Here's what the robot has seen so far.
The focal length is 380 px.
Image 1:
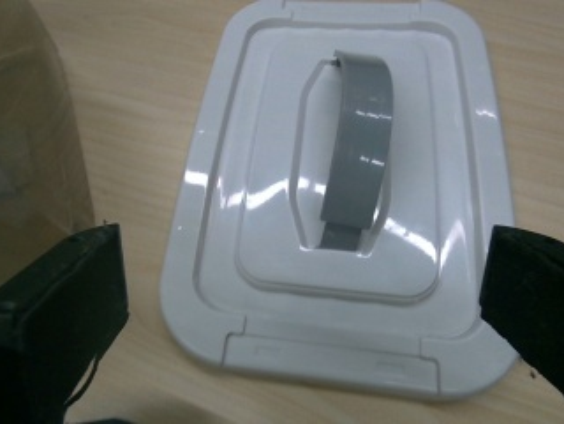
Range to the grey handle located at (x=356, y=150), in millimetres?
176 millimeters.
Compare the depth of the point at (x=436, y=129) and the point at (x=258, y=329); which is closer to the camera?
The point at (x=258, y=329).
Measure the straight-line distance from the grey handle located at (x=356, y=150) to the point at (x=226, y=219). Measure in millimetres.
75 millimeters.
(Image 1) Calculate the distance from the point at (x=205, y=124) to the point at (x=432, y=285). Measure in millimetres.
151 millimeters.
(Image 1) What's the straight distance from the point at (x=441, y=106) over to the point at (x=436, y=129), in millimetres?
18 millimeters.
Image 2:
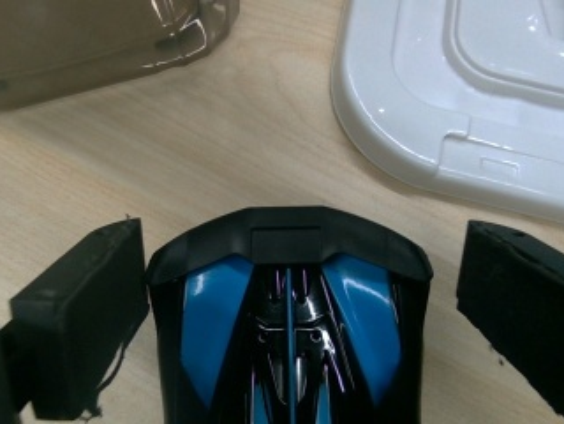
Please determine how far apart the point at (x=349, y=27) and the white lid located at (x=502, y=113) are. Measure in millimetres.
61 millimeters.
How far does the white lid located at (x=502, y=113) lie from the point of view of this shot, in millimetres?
134 millimeters.
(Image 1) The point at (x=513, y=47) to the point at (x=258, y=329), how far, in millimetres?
240 millimeters.
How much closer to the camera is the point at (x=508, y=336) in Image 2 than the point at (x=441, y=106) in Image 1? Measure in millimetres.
150 millimeters.
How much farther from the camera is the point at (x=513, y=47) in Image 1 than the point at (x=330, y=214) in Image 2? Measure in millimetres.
169 millimeters.
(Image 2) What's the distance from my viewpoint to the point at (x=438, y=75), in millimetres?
136 millimeters.
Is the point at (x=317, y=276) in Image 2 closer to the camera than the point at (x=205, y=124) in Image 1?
Yes.
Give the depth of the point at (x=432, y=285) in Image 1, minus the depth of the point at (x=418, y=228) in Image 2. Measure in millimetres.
55 millimeters.
